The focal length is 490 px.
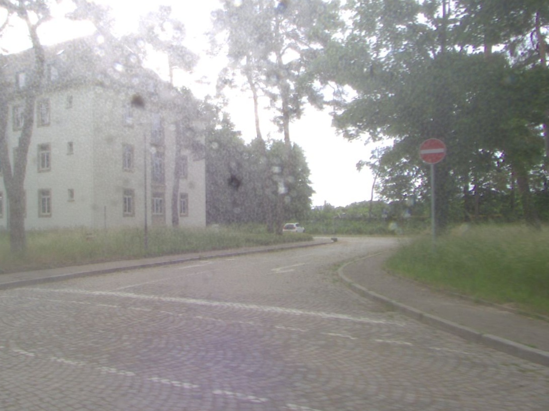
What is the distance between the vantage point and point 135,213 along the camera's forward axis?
39.8 m

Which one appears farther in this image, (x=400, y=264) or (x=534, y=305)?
(x=400, y=264)

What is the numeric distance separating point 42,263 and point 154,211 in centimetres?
2769

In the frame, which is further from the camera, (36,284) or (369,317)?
(36,284)

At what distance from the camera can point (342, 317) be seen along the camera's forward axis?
331 inches

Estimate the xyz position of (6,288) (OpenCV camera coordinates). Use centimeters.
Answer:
(-672, 199, 1142)

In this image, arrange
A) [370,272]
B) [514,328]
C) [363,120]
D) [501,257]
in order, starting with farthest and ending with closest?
[363,120]
[370,272]
[501,257]
[514,328]

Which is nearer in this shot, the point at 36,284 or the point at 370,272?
the point at 36,284

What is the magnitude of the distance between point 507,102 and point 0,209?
3885 cm

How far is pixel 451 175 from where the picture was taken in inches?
700

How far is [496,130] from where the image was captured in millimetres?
16842

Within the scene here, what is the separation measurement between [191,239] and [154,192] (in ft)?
63.6

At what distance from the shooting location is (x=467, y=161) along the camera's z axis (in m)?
17.2

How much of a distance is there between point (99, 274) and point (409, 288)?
353 inches

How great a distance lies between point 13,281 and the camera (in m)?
11.9

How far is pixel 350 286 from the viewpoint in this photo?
40.6 ft

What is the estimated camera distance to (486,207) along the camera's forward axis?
8360 centimetres

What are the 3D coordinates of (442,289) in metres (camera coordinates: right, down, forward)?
(3.37, 1.67, 10.74)

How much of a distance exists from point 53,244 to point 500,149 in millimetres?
15860

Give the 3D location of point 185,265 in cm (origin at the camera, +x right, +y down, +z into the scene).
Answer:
(-325, 210, 1764)

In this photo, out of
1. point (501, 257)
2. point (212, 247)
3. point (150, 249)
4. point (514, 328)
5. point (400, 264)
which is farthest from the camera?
point (212, 247)

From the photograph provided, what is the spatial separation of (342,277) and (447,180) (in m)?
6.13

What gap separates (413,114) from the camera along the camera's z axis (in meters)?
16.8
